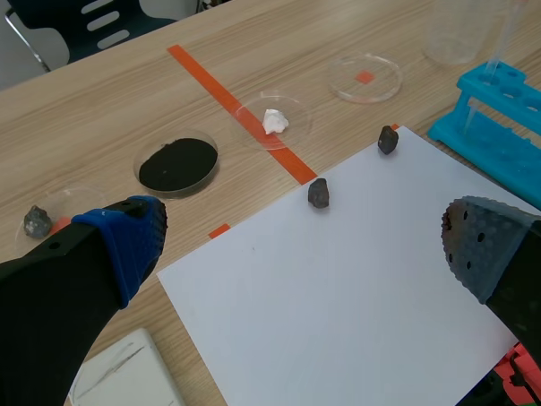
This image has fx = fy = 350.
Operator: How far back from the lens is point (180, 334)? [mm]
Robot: 266 mm or so.
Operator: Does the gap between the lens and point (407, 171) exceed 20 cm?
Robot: yes
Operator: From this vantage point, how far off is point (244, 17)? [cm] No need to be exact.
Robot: Depth: 55 cm.
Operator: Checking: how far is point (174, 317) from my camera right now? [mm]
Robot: It's about 275 mm away.
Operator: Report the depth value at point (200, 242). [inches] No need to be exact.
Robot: 12 in, roughly.
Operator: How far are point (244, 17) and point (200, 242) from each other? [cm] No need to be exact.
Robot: Roughly 40 cm in a straight line.
